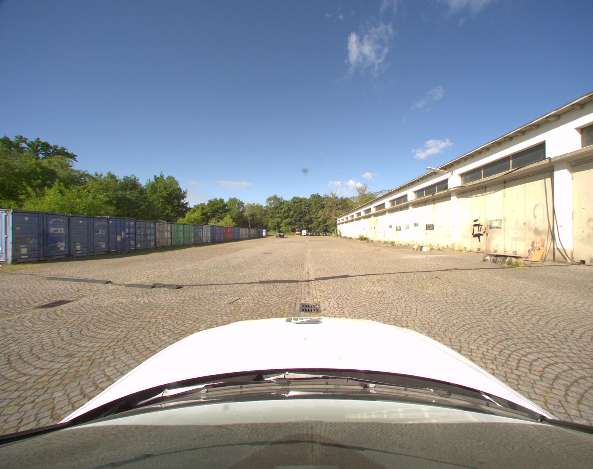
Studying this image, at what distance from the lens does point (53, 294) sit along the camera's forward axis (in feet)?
19.6

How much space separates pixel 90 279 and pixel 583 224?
57.2 feet

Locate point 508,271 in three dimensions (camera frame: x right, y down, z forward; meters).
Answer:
(6.64, 1.19, 7.08)

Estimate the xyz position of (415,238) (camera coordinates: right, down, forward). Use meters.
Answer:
(10.30, 0.51, 19.85)

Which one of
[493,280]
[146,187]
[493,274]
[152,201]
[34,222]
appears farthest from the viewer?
[146,187]

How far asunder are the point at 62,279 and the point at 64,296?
2436 millimetres

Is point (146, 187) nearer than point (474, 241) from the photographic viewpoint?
No

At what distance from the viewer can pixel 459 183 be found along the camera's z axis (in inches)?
548

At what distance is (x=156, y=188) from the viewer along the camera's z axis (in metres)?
52.1

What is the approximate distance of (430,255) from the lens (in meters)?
11.5

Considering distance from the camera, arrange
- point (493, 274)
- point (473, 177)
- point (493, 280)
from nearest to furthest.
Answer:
1. point (493, 280)
2. point (493, 274)
3. point (473, 177)

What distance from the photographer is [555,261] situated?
851 centimetres

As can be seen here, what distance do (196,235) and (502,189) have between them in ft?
96.0

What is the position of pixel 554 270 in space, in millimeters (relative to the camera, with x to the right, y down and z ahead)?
(8049, 1151, 7024)

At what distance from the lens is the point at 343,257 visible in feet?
42.4

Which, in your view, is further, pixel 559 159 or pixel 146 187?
pixel 146 187

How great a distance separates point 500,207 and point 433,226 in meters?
5.98

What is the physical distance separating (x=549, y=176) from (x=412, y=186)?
1134 centimetres

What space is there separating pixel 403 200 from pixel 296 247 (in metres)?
11.8

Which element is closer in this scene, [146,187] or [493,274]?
[493,274]

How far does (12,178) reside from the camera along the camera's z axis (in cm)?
2735

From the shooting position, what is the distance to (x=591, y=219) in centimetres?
757

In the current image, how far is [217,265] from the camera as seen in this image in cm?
1040
